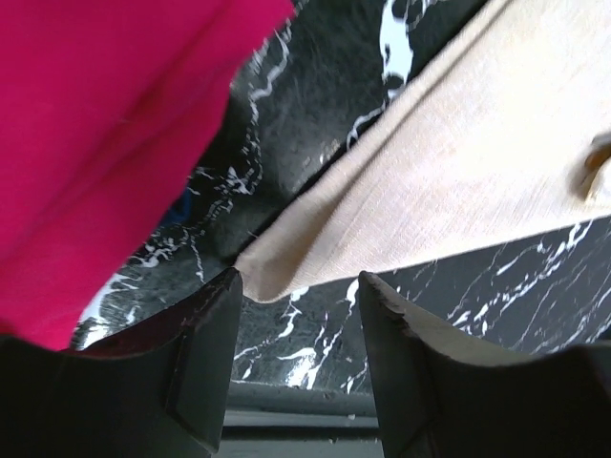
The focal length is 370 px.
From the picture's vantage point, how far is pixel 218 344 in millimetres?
107

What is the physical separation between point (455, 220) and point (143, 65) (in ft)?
0.559

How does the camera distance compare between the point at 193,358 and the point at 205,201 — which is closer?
the point at 193,358

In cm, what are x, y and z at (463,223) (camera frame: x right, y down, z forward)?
(8.7, -0.5, 20.6)

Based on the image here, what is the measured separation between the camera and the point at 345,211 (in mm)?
167

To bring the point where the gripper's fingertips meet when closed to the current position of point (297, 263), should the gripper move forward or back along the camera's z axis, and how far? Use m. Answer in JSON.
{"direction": "forward", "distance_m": 0.019}

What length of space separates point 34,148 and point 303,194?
97 millimetres

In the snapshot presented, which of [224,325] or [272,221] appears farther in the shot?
[272,221]

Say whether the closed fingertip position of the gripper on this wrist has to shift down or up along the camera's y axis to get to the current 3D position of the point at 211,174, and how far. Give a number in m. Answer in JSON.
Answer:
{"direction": "up", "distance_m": 0.041}

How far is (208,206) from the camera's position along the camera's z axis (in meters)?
0.145

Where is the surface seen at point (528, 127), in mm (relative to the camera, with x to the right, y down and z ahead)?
(117, -56, 195)

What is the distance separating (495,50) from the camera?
0.163 meters

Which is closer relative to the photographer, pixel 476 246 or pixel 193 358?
pixel 193 358

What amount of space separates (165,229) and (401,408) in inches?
4.08

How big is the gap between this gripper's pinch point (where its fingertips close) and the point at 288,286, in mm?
17

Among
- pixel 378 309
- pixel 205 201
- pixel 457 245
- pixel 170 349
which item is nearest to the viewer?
pixel 170 349

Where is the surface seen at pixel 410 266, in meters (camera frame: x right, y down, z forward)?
(0.059, 0.020, 0.212)

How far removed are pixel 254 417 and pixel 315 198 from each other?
0.146m

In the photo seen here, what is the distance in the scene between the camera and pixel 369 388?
255 millimetres

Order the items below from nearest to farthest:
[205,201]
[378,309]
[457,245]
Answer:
[378,309] < [205,201] < [457,245]

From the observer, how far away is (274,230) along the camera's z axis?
0.159m

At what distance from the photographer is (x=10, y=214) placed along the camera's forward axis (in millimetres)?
92

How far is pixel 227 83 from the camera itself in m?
0.109

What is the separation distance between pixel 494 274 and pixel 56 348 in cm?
24.9

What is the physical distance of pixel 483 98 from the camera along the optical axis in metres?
0.173

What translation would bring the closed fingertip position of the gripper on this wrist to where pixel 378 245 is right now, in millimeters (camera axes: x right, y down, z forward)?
(37, -13, 34)

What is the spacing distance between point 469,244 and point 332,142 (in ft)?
0.352
